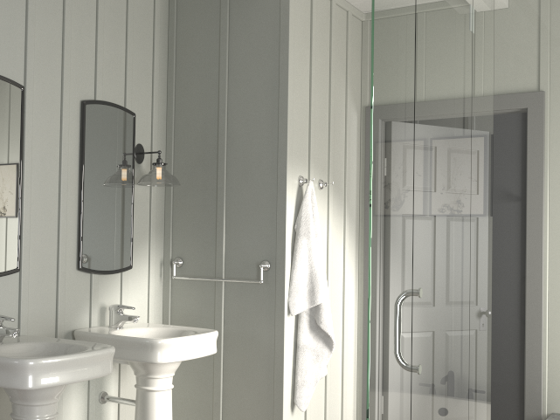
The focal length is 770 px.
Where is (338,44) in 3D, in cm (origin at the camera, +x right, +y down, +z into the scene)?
(34, -96, 463)

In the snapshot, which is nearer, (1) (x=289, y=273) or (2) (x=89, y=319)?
(2) (x=89, y=319)

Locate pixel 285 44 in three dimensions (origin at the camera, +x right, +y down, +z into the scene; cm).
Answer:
(2, -85, 404)

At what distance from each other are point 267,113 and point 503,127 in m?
2.45

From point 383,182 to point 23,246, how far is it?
205 cm

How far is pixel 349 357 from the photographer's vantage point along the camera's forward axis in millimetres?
4758

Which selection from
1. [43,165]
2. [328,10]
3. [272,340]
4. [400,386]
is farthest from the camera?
[328,10]

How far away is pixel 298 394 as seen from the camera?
13.2 ft

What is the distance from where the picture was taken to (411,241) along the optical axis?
1.78 meters

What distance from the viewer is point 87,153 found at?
146 inches

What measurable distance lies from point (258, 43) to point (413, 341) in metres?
2.66

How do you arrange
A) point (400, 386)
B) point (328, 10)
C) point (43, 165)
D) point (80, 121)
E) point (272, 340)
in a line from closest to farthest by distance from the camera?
point (400, 386), point (43, 165), point (80, 121), point (272, 340), point (328, 10)

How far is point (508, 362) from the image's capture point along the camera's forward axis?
1.68 m

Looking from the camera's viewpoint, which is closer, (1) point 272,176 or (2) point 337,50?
(1) point 272,176

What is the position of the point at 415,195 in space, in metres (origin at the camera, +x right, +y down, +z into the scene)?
(0.30, -0.03, 1.78)

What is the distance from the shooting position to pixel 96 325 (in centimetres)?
377

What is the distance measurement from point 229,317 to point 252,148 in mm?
905

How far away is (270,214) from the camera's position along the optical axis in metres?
4.04

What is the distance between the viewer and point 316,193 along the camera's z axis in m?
4.35

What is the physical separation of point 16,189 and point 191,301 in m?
1.30

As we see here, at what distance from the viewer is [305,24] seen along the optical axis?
423cm

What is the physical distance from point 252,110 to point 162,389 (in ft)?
5.01

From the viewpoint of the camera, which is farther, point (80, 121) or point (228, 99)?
point (228, 99)
